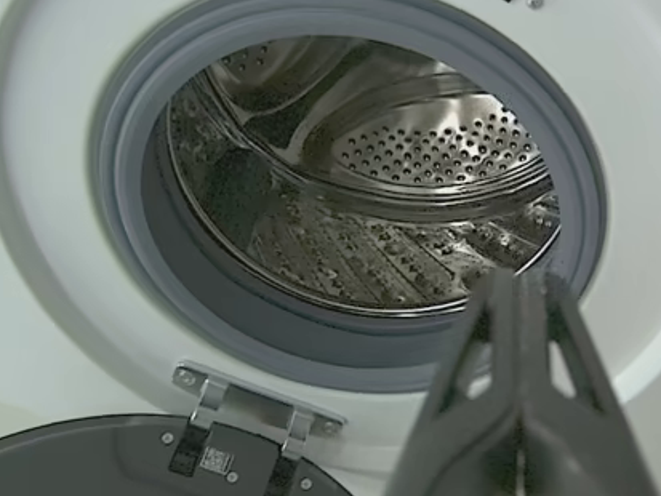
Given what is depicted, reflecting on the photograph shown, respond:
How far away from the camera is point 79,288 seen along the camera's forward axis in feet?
2.11

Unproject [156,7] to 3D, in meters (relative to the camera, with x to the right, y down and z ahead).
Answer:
(-0.095, -0.135, 0.477)

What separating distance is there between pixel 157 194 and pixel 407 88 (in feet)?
1.26

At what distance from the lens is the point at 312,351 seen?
2.175ft

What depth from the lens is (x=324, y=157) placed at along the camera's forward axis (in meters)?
0.97

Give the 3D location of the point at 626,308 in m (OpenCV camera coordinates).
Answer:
(0.212, 0.044, 0.547)

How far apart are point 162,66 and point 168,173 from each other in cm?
10.8

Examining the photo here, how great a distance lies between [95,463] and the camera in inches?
24.42

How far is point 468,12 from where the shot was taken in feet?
1.45

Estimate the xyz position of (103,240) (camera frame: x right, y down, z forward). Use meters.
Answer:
(-0.156, -0.005, 0.608)

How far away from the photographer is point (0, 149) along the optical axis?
563mm

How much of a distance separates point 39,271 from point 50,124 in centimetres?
13.1

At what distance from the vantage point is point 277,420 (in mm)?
682

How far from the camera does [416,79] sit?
87.8cm

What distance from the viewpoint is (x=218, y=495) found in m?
0.63

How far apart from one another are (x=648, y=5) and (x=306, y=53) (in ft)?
1.74

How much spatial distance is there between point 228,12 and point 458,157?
1.647 ft
